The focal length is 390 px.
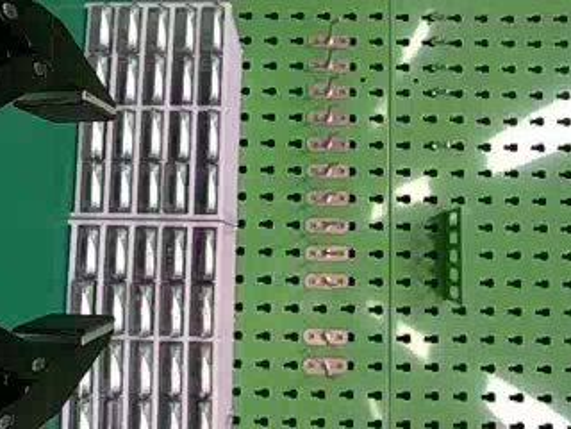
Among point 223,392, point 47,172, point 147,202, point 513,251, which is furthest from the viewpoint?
point 513,251

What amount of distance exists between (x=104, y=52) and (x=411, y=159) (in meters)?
0.536

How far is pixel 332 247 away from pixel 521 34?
539 millimetres

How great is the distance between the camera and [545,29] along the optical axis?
725 mm

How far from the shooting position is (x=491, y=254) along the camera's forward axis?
702 millimetres

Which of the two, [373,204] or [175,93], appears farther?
[373,204]

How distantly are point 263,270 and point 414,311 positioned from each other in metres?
0.280

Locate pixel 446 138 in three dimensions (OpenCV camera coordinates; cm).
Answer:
(29.7, -14.0, 71.0)

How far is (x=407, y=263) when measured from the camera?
2.268 feet

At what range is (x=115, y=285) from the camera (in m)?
0.539

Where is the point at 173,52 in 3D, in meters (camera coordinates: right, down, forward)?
(-0.166, -0.241, 0.573)

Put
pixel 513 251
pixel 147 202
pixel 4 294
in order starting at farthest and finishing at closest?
pixel 513 251, pixel 147 202, pixel 4 294

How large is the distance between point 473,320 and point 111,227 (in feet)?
2.040

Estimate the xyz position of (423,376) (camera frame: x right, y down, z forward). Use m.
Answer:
(0.243, 0.285, 0.673)

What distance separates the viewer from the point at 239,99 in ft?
2.369

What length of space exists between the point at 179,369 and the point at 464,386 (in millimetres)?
491

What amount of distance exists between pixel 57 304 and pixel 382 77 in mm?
654

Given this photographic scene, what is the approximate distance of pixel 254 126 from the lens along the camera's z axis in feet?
2.356

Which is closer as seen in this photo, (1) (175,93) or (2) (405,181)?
(1) (175,93)

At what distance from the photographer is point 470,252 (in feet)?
2.053

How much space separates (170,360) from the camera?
536 mm

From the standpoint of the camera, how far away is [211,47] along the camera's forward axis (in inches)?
22.31

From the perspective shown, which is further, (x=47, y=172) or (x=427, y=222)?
(x=427, y=222)
